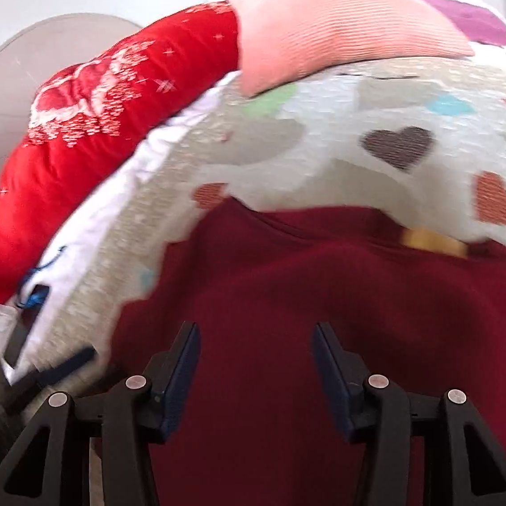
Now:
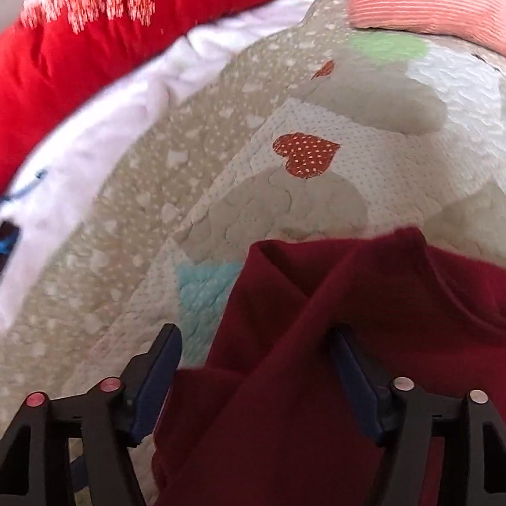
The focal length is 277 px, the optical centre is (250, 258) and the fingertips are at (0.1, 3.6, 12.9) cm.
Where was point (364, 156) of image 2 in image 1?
[243, 183]
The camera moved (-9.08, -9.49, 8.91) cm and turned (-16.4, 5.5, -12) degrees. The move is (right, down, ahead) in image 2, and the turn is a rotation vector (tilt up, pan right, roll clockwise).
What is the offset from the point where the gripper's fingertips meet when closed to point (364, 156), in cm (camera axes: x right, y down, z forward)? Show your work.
Same point in image 1: (243, 183)
Lens distortion: too large to triangulate
Estimated depth ≈ 17.2 cm
Right of the camera ≈ 7.9 cm
Down from the camera ≈ -7.1 cm
From the fingertips = (right, down, depth) - fingertips = (7.9, -7.1, 17.2) - (0.1, 3.6, 12.9) = (7.8, -10.7, 4.3) cm
Between the fingers? no
